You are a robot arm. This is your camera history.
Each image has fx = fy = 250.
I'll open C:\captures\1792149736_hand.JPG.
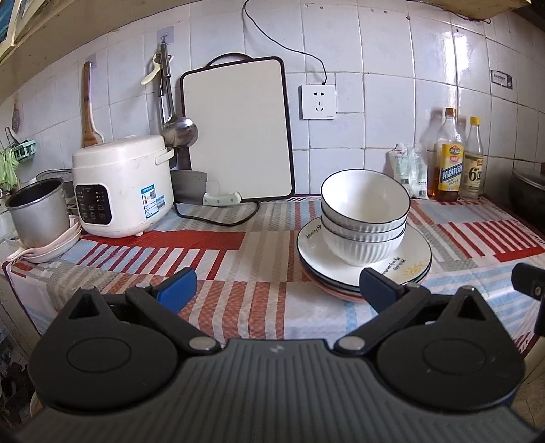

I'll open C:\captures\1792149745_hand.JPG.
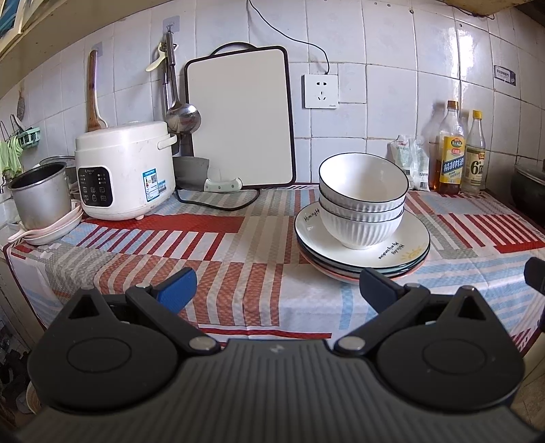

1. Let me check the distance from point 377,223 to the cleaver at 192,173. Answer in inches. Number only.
20.9
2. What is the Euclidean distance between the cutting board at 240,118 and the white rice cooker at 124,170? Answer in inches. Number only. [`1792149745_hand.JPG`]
12.3
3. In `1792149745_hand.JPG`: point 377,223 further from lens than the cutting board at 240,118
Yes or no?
no
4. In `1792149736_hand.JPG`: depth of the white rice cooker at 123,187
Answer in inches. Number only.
17.7
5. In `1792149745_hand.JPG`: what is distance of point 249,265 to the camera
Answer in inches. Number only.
14.4
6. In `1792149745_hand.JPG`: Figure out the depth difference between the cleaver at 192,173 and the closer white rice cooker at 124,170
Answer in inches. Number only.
8.4
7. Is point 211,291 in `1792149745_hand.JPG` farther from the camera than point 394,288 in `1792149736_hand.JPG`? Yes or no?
yes
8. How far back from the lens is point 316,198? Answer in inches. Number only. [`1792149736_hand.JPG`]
26.0
